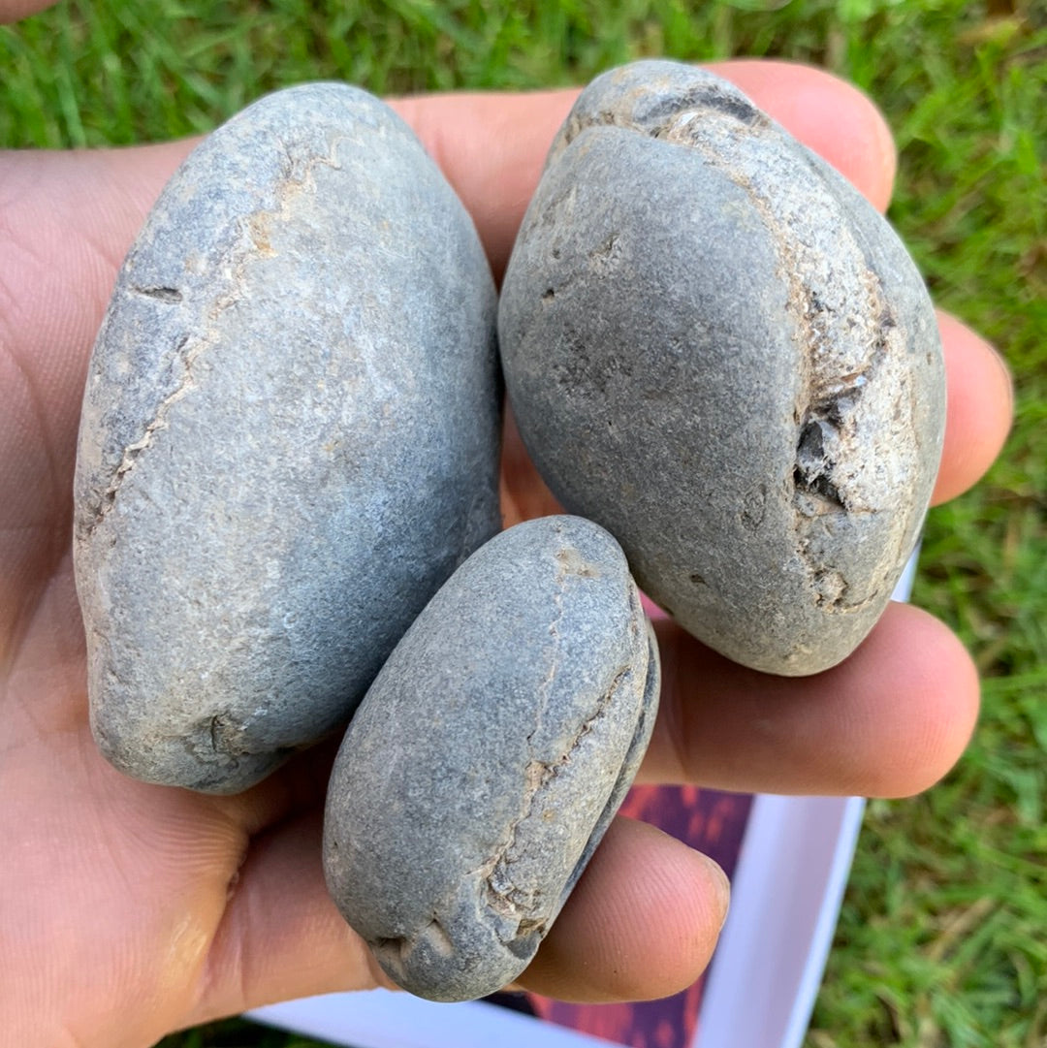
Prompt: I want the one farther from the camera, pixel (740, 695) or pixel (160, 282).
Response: Pixel (740, 695)

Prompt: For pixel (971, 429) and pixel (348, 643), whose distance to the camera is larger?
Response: Pixel (971, 429)

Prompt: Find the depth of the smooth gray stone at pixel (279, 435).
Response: About 142 millimetres

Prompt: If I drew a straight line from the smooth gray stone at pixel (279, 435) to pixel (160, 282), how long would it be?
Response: About 17 millimetres

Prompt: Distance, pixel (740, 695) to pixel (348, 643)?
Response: About 48 millimetres

